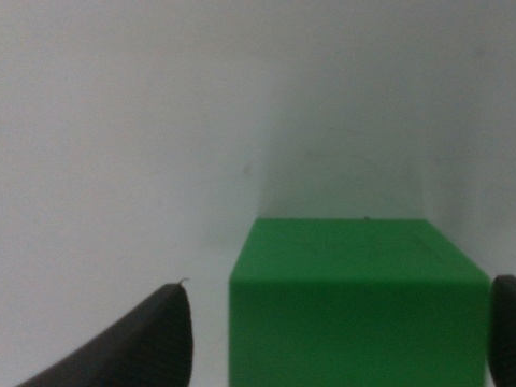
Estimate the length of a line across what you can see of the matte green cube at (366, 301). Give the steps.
Real size ≈ 5.4 cm
Opposite edges: (229, 301), (488, 301)
Size in the image = 488 - 229 = 259 px
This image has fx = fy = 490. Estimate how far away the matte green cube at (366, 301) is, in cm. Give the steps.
Distance = focal length * real size / size in the image = 490 * 5.4 / 259 = 10.2 cm
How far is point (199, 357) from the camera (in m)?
0.149
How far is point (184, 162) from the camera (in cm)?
14.0
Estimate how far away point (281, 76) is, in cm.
13.8
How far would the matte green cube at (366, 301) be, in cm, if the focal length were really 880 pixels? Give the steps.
Distance = focal length * real size / size in the image = 880 * 5.4 / 259 = 18.3 cm
